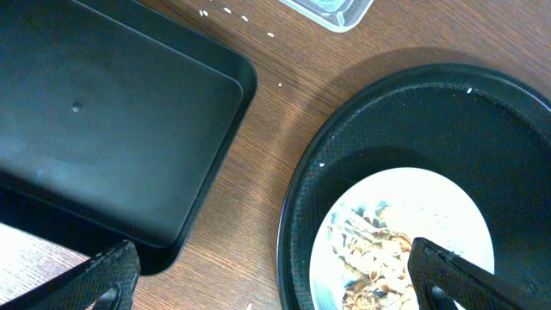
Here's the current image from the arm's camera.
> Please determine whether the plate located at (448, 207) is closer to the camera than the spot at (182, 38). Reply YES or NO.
NO
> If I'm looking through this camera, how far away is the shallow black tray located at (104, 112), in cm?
Approximately 24.3 cm
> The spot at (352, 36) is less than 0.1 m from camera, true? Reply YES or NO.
NO
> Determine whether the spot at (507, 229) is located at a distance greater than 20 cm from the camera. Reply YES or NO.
YES
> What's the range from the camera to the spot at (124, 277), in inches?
Approximately 3.4 in
